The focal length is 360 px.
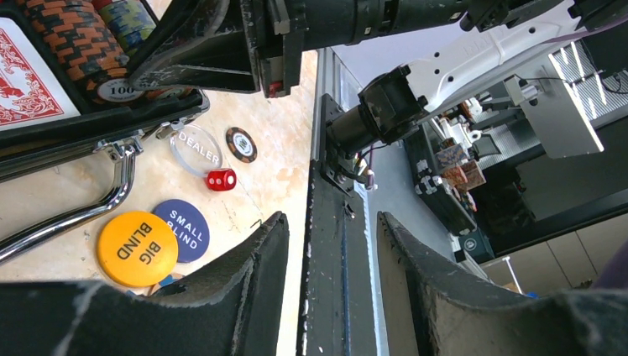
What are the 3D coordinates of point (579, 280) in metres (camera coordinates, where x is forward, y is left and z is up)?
(3.963, -3.029, -1.172)

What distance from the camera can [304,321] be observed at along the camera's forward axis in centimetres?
33.4

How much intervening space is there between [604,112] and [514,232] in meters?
1.98

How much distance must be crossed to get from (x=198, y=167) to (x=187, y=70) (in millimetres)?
101

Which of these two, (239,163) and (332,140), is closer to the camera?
(239,163)

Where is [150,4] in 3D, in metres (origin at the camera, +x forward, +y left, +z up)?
(0.357, 0.159, 0.169)

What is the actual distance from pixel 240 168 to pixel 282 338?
6.29 inches

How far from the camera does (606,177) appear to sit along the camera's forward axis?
164.88 inches

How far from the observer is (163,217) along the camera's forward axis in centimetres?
25.9

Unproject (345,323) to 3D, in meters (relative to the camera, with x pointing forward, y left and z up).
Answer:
(0.377, -0.033, -0.151)

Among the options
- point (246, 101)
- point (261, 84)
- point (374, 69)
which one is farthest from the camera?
point (374, 69)

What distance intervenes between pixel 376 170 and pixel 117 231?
507 millimetres

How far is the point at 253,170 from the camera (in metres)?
0.37

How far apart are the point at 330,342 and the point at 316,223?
129 millimetres

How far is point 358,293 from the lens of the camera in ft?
1.37

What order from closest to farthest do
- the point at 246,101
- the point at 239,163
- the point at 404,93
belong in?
the point at 239,163 < the point at 246,101 < the point at 404,93

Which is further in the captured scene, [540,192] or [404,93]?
[540,192]

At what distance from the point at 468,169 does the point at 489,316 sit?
2.892 feet

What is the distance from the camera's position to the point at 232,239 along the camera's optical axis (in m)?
0.31

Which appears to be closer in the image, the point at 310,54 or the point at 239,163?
the point at 239,163

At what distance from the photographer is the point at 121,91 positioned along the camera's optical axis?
0.23 m

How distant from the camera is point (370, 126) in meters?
0.51

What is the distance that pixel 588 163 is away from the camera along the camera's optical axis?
442.7cm
